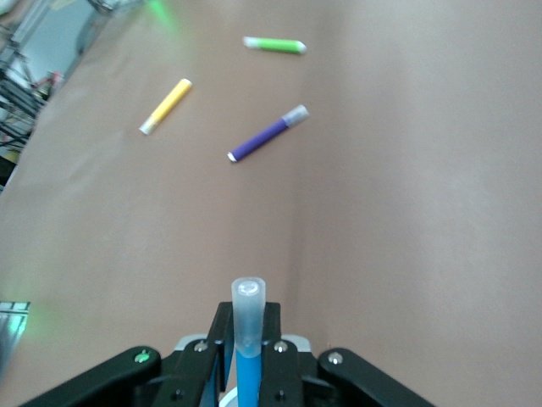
Q: In terms of distance to the camera, which is greater: the blue marker near (249, 339) or the surface at (37, 351)?
A) the surface at (37, 351)
B) the blue marker near (249, 339)
A: A
Q: Depth ordering question: the surface at (97, 251) in front of the surface at (508, 253) relative to the camera?
A) Yes
B) No
A: B
Q: From where this photo was taken, how far away is the surface at (500, 220)?
A) 31.0 centimeters
B) 95.4 centimeters
C) 17.7 centimeters
D) 54.4 centimeters
A: A
Q: Does the surface at (74, 331) lie farther from the camera than the surface at (174, 92)?
A) No
B) Yes
A: A
Q: Next, the distance between the blue marker near (249, 339) and the surface at (174, 92).
A) 95.2 centimeters
B) 57.7 centimeters
A: B
Q: How far into the scene is the surface at (127, 310), counting from the camera?
A) 70.3 centimeters
B) 43.7 centimeters
A: B
Q: What's the straight distance from the surface at (508, 253) over to the surface at (74, 331)?
A) 30.1 centimeters
B) 16.9 centimeters
C) 53.6 centimeters
A: C
